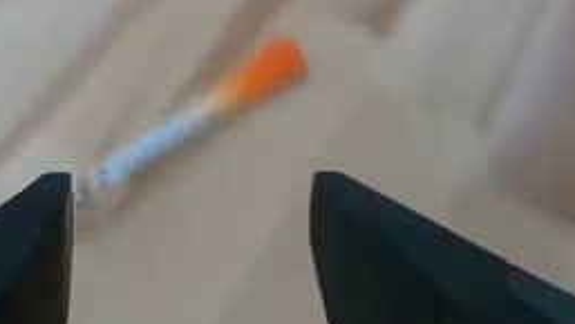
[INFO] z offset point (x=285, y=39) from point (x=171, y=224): 5.2 cm.
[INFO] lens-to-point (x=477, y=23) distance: 31.6 cm.
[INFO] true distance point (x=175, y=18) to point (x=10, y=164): 9.2 cm.
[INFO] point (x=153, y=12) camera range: 29.1 cm.
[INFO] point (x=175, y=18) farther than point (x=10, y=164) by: 4.7 cm.
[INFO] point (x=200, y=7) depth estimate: 29.7 cm.
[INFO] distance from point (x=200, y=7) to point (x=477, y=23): 11.4 cm.
